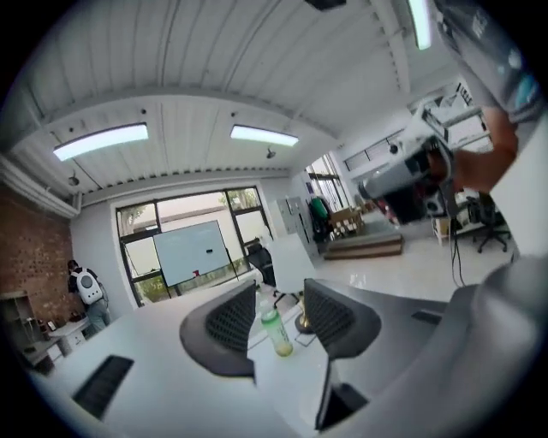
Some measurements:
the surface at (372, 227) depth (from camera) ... 3.2 m
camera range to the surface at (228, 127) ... 1.7 m
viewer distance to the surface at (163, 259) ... 1.7 m
